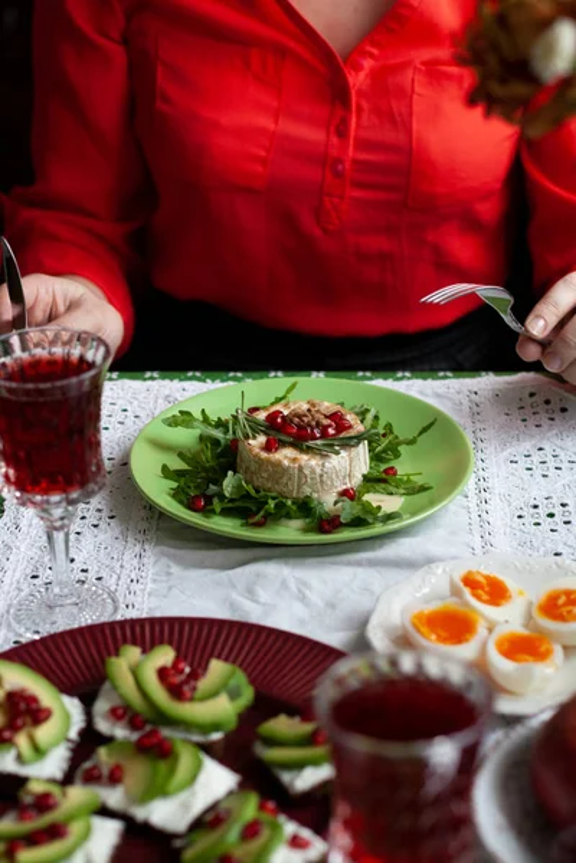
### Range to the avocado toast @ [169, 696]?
0.92 m

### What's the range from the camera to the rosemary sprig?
1.20 m

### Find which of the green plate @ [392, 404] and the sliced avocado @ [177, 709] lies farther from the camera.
the green plate

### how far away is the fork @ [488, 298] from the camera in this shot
1.32 m

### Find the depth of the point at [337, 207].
1.50 m

